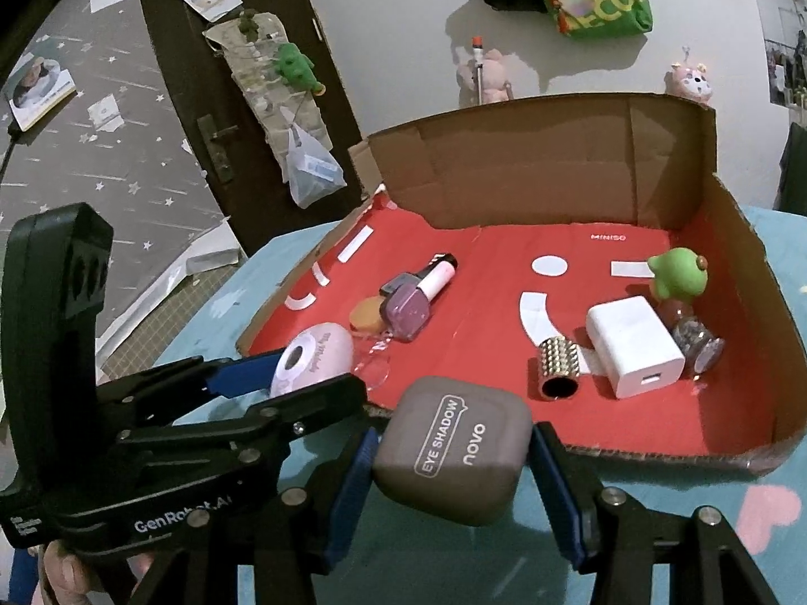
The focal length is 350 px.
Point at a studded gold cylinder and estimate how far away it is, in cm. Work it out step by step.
Location: (558, 354)
Edge pixels: (558, 398), (560, 336)
Apparent size = sqrt((560 - 558)^2 + (398 - 336)^2) = 62 px
Actual size: about 3.7 cm
Depth = focal length * actual size / apparent size = 350 * 3.7 / 62 = 20.9 cm
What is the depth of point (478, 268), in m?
0.32
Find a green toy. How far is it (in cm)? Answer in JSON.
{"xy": [681, 273], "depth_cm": 19.2}
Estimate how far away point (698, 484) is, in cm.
13.6
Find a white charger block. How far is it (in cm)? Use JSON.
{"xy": [640, 356], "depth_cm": 17.3}
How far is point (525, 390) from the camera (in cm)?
21.0
